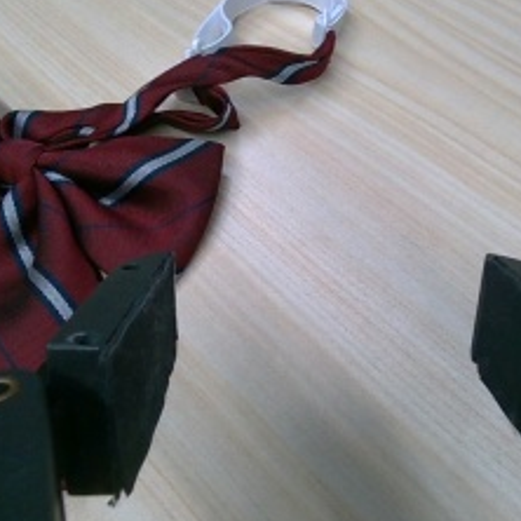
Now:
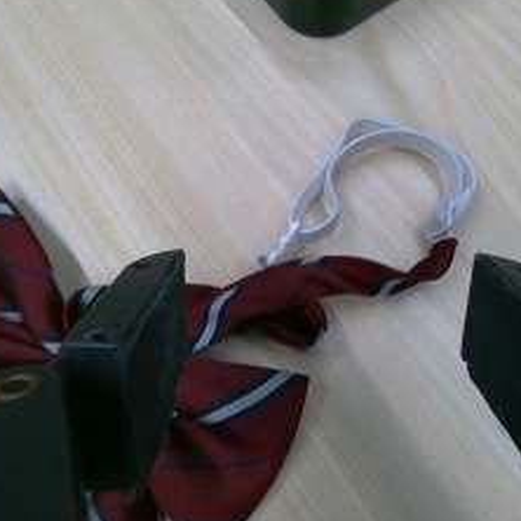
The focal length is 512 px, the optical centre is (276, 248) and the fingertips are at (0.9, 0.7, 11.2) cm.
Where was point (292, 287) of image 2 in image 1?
[197, 69]
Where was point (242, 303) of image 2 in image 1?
[155, 89]
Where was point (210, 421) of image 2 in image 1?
[132, 183]
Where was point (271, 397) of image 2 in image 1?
[188, 156]
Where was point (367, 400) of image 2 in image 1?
[283, 170]
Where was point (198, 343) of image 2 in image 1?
[120, 129]
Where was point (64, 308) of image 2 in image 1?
[0, 124]
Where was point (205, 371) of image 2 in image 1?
[123, 145]
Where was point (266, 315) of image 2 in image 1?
[176, 95]
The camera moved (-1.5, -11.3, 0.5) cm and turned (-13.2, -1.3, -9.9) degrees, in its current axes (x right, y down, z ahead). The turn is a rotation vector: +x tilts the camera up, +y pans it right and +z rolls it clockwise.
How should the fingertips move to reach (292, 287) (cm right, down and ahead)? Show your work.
Same point in image 1: (197, 69)
Lens distortion: small
Corrected for the turn = (197, 69) rotated by (13.2, 1.3, 9.9) degrees = (247, -88)
Parallax in y = -88 − 287 = -375 px
Pixels from centre = -88 − 248 = -336 px
Depth = (focal length × move down − pixels from centre × move ahead) / parallax = (512 × (-11.3) − (-336) × 0.5) / (-375) = (-5785.6 − (-168)) / (-375) = -5617.6 / (-375) = 15.0 cm
Right of the camera = (x − centre x) × depth / focal length = (292 − 276) × 15.0 / 512 = 0.5 cm
Down from the camera = (y − centre y) × depth / focal length = (287 − 248) × 15.0 / 512 = 1.1 cm
From the fingertips = (right, down, depth) − fingertips = (0.5, 1.1, 15.0) − (0.9, 0.7, 11.2) = (-0.4, 0.4, 3.8) cm
Between the fingers? no
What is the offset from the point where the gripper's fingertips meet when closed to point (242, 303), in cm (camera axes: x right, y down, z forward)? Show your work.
Same point in image 1: (155, 89)
Lens distortion: small
Corrected for the turn = (155, 89) rotated by (13.2, 1.3, 9.9) degrees = (197, -72)
Parallax in y = -72 − 303 = -375 px
Pixels from centre = -72 − 248 = -320 px
Depth = (focal length × move down − pixels from centre × move ahead) / parallax = (512 × (-11.3) − (-320) × 0.5) / (-375) = (-5785.6 − (-160)) / (-375) = -5625.6 / (-375) = 15.0 cm
Right of the camera = (x − centre x) × depth / focal length = (242 − 276) × 15.0 / 512 = -1.0 cm
Down from the camera = (y − centre y) × depth / focal length = (303 − 248) × 15.0 / 512 = 1.6 cm
From the fingertips = (right, down, depth) − fingertips = (-1.0, 1.6, 15.0) − (0.9, 0.7, 11.2) = (-1.9, 0.9, 3.8) cm
Between the fingers? no
